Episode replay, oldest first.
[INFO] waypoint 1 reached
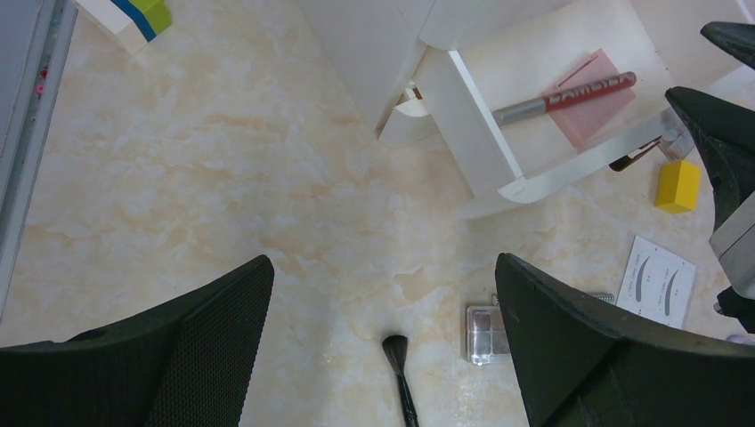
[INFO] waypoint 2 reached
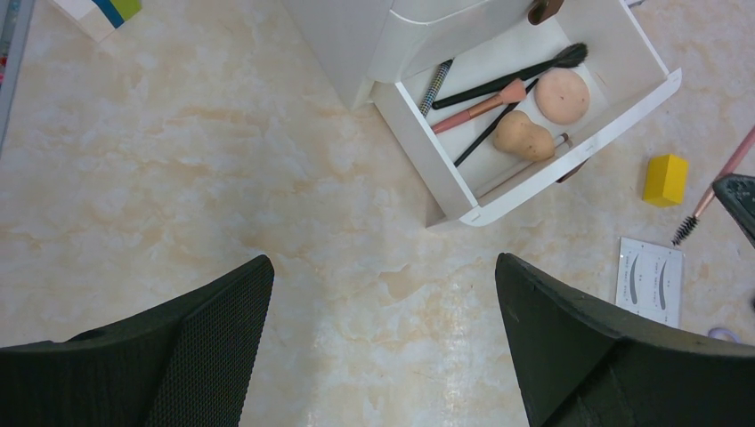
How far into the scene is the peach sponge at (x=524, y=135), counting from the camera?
approximately 0.339 metres
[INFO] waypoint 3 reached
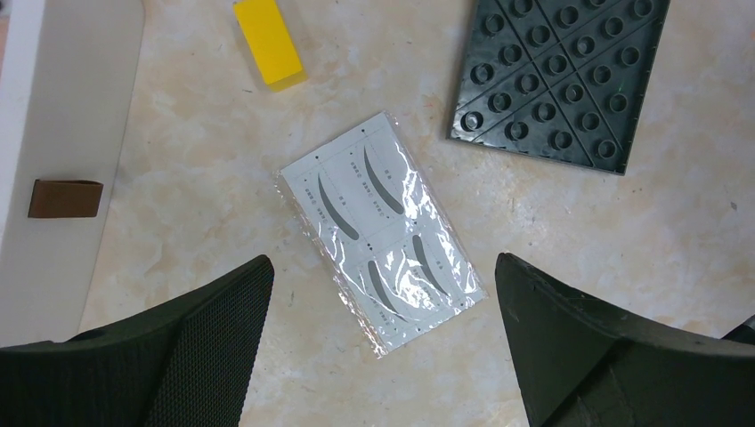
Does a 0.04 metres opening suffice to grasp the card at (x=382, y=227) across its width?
nope
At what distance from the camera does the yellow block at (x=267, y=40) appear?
approximately 0.229 metres
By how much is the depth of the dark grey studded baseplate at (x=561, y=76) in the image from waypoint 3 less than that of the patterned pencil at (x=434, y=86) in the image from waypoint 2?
0.099 metres
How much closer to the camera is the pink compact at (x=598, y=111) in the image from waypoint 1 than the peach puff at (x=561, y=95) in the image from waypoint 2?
0.075 metres
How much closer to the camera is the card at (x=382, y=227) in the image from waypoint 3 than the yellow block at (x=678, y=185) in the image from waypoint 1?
0.132 metres
